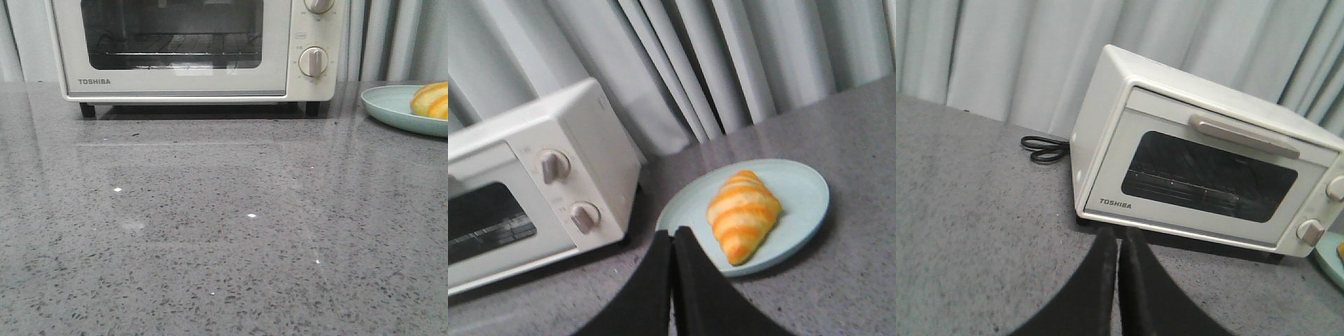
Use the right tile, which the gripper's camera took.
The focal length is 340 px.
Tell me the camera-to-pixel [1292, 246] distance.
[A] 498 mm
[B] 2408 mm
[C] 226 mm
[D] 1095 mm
[A]

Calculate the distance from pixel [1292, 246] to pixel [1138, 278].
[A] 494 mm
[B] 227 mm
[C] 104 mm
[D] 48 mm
[A]

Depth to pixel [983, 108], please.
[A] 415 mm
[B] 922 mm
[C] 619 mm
[C]

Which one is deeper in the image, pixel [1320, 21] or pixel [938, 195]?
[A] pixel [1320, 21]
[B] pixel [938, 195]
[A]

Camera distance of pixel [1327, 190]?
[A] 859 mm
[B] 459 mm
[B]

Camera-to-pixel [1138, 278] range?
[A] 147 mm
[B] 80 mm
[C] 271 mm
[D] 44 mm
[B]

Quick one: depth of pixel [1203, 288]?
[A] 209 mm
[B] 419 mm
[B]

